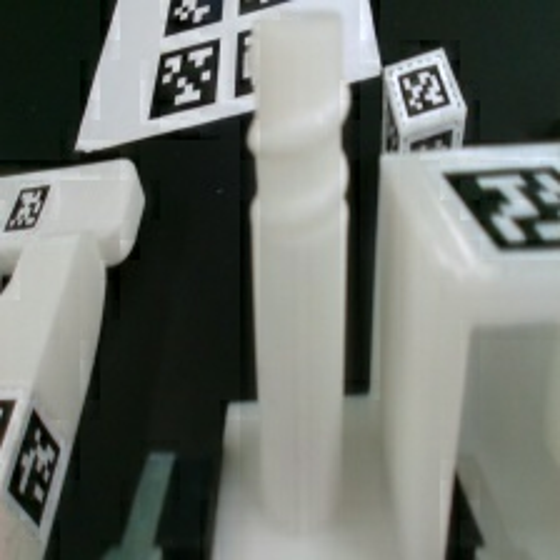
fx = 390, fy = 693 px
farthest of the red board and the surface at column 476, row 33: red board not found
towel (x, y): not in frame
the marker board near column 213, row 63 camera distance: 0.28 meters
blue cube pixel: no blue cube in this image
distance camera to the surface at column 76, row 433: 0.18 meters
